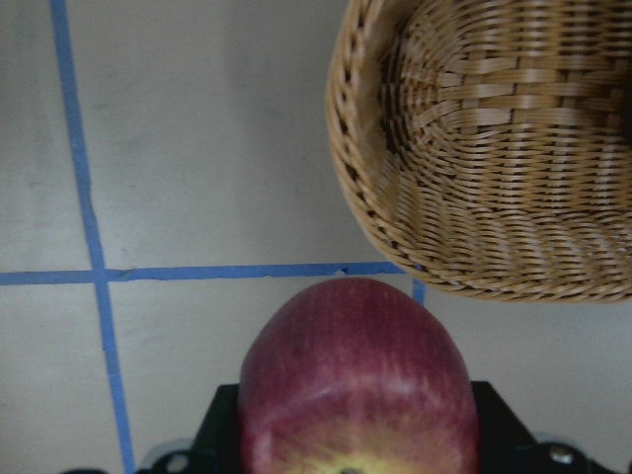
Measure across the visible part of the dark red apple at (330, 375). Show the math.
Physical size: about 6.5 cm
Opposite edges: (241, 375), (467, 375)
Apparent size = 467 - 241 = 226 px
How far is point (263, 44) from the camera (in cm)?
29.0
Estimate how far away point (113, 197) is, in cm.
31.6
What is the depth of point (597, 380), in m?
0.38
